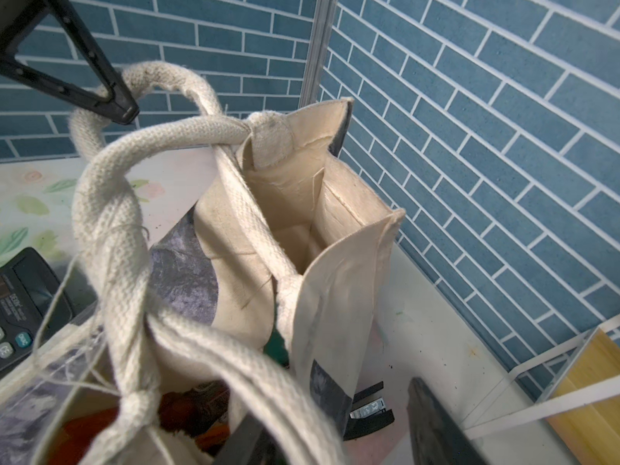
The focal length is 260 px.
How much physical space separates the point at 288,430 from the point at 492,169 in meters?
0.49

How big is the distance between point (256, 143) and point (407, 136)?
0.45 metres

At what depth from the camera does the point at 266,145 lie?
187 millimetres

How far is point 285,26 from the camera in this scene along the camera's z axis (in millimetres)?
620

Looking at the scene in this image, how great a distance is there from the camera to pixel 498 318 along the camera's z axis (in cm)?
45.5

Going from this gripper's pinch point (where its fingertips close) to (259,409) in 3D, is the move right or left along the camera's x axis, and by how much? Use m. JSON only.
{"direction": "left", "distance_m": 0.024}

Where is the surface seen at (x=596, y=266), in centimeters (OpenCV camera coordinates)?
(40.8, 4.5, 32.4)

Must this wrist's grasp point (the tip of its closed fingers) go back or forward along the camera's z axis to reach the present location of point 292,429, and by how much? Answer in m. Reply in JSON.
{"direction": "back", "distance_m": 0.020}

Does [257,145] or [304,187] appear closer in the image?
[257,145]

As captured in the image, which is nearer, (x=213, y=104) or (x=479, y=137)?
(x=213, y=104)

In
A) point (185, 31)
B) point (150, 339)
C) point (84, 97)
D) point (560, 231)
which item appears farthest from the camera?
point (185, 31)

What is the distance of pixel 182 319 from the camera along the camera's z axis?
0.10 meters

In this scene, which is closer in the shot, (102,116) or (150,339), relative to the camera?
(150,339)

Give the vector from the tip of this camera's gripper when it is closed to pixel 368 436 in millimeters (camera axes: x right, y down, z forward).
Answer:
(67, 197, 236)

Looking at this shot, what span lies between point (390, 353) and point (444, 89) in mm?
442

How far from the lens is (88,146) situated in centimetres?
17.2

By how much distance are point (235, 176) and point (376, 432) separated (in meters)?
0.35

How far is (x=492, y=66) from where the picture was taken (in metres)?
0.38

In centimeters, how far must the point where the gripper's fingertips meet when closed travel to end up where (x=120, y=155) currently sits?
13.1

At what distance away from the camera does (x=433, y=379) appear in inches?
15.64

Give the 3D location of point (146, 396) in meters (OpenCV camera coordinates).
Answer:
(-0.054, 0.052, 0.093)

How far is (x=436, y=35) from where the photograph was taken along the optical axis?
0.44 metres

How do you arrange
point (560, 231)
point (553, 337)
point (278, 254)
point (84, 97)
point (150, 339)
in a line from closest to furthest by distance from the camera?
point (150, 339) → point (278, 254) → point (84, 97) → point (560, 231) → point (553, 337)

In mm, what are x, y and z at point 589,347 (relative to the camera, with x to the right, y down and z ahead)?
(369, 142, 298)

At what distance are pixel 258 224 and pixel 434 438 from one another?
121 mm

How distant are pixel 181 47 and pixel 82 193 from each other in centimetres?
56.2

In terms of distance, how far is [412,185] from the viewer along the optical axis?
0.55m
